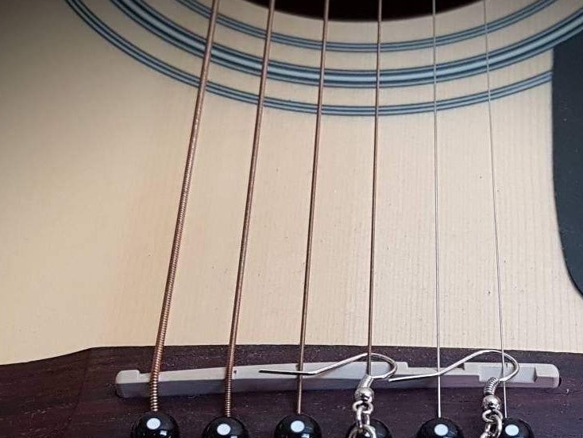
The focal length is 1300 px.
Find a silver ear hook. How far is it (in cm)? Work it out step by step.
Position in the image: (338, 366)
Endpoints: (259, 371), (396, 364)
Span in pixels = sqrt((396 - 259)^2 + (371 - 364)^2) = 137 px
Actual span ≈ 2.2 cm
Distance from the camera = focal length * actual span / span in pixels = 1300 * 2.2 / 137 = 20.9 cm
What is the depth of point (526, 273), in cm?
23.2
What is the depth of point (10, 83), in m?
0.270
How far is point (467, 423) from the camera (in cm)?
20.4
